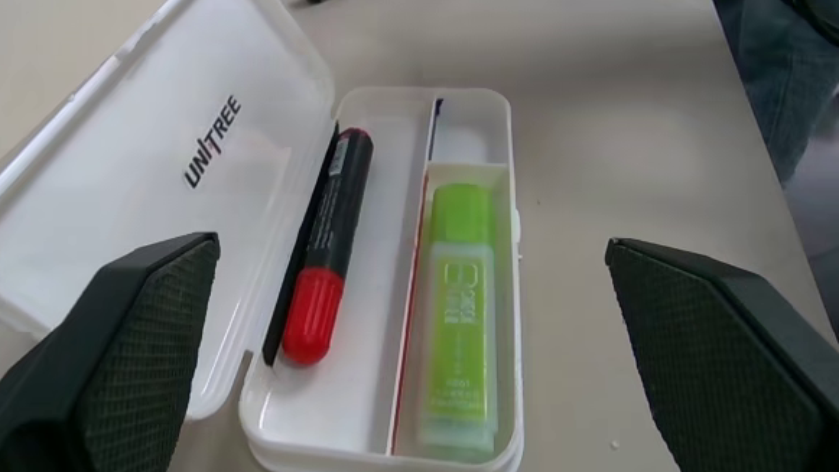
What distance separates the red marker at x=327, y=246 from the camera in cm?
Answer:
Looks like 21.9cm.
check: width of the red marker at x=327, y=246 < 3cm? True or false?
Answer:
True.
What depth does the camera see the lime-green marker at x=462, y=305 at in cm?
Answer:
Depth: 19.9cm.
